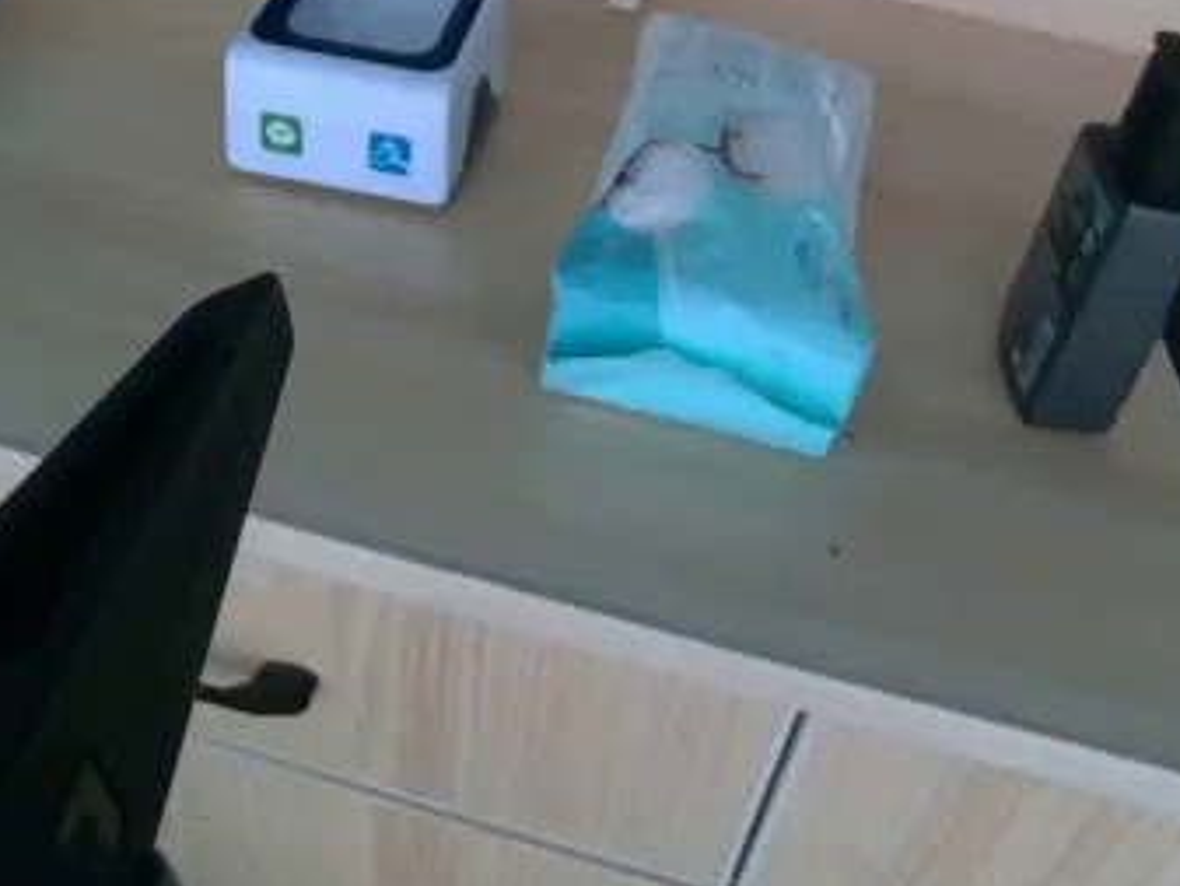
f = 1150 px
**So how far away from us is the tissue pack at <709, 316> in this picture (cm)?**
37.4

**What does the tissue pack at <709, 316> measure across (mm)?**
92

